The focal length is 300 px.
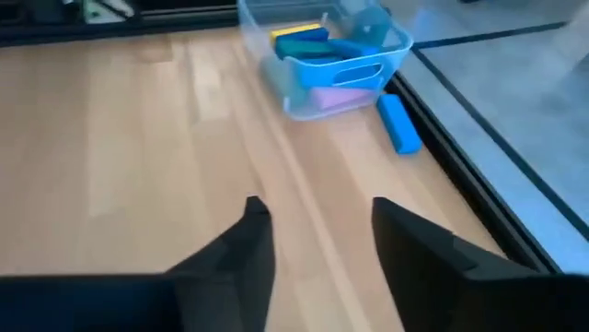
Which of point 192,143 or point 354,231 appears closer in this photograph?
point 354,231

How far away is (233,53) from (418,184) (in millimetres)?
277

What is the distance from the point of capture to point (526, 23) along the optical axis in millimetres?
2322

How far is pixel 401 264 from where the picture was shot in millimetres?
81

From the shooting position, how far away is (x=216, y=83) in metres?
0.355

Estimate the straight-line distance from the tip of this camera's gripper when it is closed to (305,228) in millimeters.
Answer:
157

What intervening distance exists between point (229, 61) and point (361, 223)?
25.8 centimetres

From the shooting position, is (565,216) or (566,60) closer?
(565,216)

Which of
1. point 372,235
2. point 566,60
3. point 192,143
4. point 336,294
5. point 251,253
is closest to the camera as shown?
point 251,253

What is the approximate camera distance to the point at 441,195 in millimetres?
300

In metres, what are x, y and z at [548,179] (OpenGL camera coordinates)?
(1.196, -0.058, -1.397)

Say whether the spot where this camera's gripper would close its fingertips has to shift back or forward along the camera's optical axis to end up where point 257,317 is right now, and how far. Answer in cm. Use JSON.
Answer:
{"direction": "back", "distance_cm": 2.7}

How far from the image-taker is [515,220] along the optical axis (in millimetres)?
275

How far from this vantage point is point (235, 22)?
1.380 feet

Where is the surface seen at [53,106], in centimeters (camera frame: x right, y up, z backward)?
(-24.8, 6.2, -30.7)

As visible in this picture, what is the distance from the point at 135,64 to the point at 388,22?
11.78 inches

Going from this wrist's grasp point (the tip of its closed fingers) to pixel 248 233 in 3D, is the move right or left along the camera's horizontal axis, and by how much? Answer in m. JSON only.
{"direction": "left", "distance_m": 0.022}

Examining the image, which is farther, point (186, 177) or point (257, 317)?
point (186, 177)

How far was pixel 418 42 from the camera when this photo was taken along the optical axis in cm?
195.7

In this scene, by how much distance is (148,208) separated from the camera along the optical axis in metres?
0.255

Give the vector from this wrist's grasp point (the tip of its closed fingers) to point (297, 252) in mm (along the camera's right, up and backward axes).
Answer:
(-7, -52, -141)

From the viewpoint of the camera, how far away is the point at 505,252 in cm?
27.1

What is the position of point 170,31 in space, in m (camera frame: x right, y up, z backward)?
(-0.165, 0.181, -0.399)

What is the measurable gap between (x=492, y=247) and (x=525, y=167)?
147.5cm

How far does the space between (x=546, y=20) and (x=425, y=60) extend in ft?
4.633

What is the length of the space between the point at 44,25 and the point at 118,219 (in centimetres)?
26.9

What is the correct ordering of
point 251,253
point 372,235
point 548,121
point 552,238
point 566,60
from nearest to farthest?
1. point 251,253
2. point 372,235
3. point 552,238
4. point 548,121
5. point 566,60
